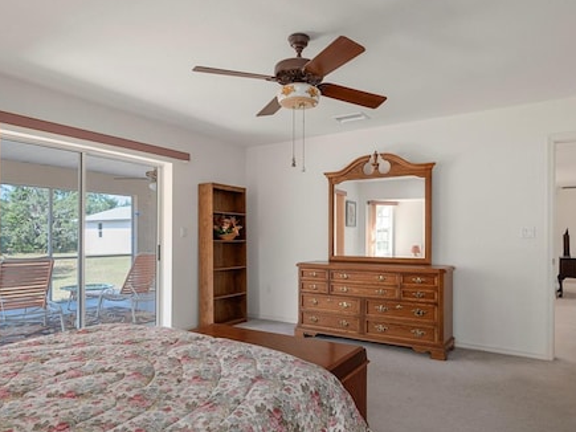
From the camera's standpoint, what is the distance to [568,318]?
509 cm

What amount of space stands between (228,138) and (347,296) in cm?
253

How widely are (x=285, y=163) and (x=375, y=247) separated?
1720 millimetres

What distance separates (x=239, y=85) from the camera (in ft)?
11.0

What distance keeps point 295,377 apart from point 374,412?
1.49 meters

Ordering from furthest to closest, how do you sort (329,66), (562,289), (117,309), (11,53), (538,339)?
(562,289) > (117,309) > (538,339) > (11,53) > (329,66)

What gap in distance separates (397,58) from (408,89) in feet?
2.04

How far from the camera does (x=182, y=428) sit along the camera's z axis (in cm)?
100

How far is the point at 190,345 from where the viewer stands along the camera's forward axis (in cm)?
172

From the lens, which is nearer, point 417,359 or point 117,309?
point 417,359

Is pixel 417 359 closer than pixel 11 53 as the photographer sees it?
No

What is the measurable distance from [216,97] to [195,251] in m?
2.00

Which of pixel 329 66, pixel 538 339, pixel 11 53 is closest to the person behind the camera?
pixel 329 66

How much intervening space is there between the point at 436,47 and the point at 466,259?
7.36ft

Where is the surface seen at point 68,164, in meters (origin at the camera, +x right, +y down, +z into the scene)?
(-2.05, -0.47, 3.90)

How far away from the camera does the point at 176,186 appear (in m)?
4.68

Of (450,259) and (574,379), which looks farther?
(450,259)

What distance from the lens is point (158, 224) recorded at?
4.71 metres

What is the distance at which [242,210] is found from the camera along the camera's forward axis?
5431 mm

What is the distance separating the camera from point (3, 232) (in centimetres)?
341

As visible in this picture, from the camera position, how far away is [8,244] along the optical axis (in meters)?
3.44

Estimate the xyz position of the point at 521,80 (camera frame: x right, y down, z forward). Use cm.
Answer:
(186, -108, 309)

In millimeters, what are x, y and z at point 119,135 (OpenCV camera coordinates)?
(-1658, -789, 4108)
